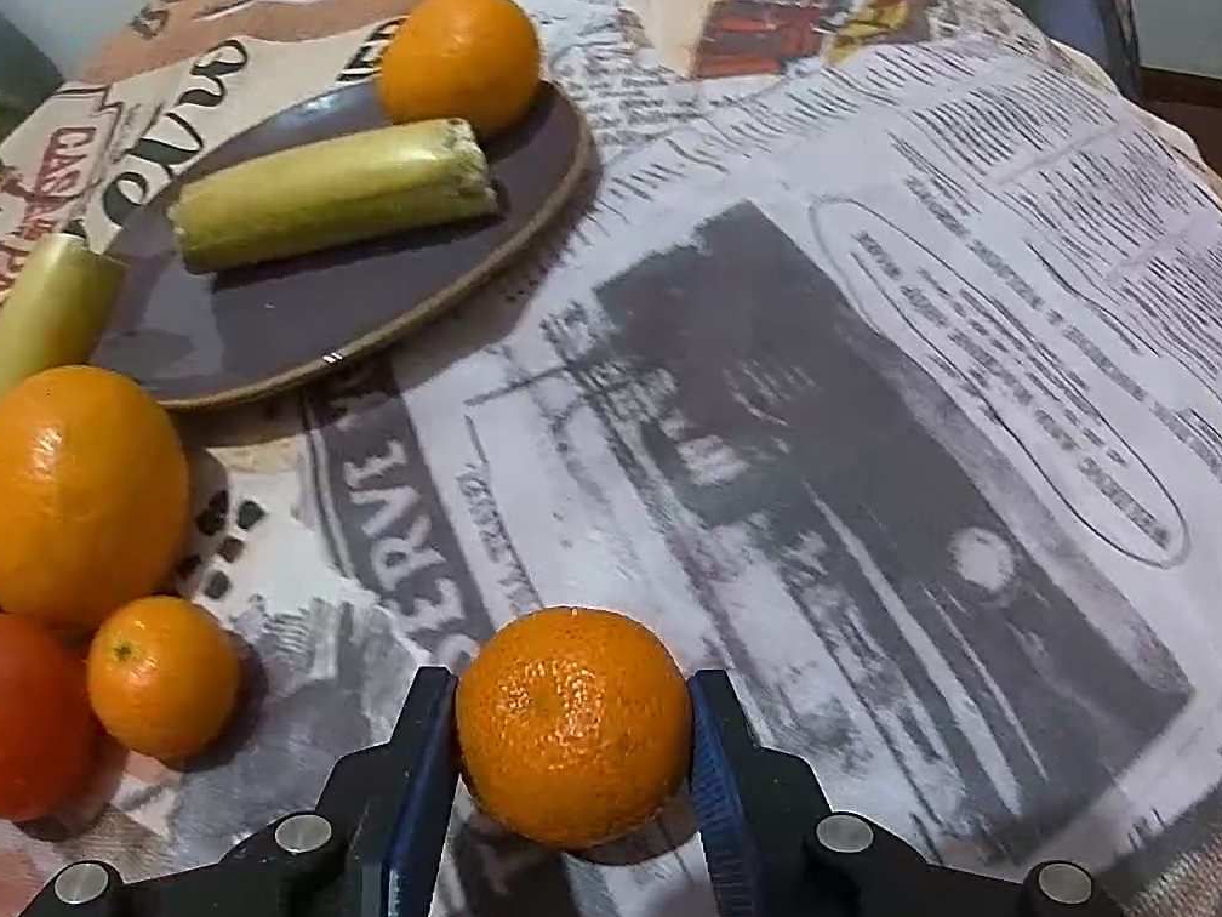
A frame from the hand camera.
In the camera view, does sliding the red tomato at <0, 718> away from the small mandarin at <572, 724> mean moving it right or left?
left
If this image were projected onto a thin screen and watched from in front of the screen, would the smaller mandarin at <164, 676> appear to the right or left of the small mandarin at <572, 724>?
left
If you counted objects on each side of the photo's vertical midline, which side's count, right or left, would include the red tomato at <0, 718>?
left
